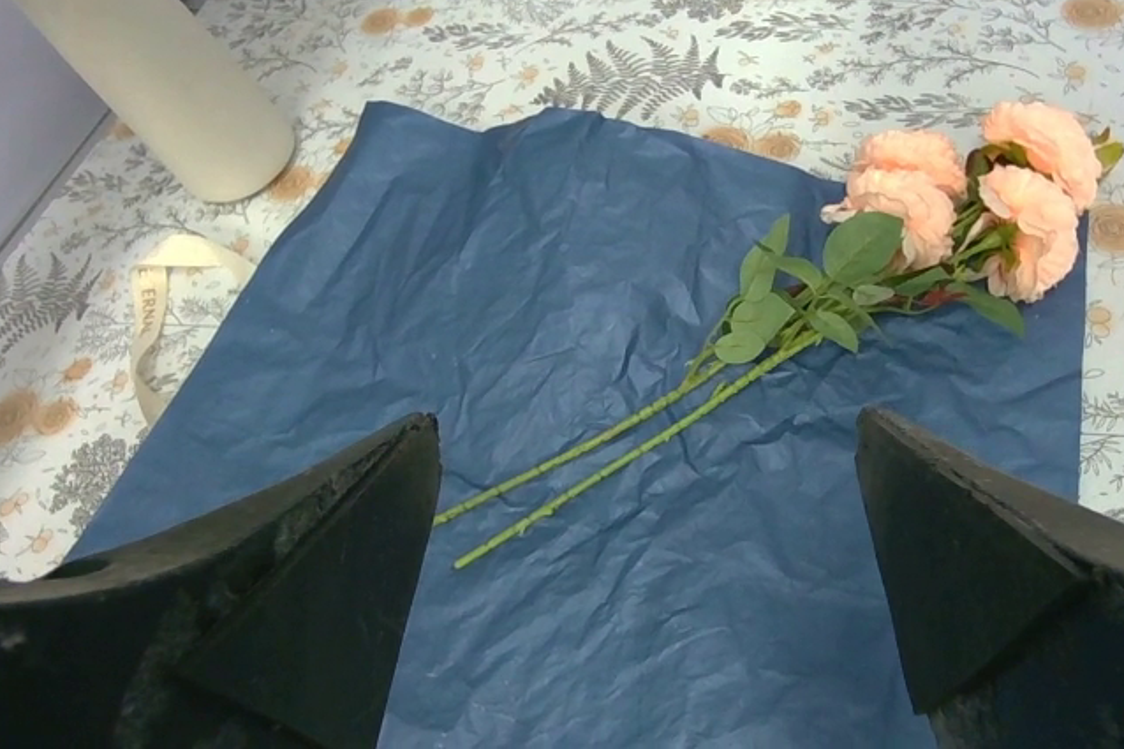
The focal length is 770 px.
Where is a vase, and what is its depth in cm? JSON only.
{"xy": [101, 7], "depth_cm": 48.4}
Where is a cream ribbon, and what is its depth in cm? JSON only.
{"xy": [184, 251], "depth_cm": 59.0}
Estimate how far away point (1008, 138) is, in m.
0.44
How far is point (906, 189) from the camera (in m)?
0.42
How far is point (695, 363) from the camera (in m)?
0.45
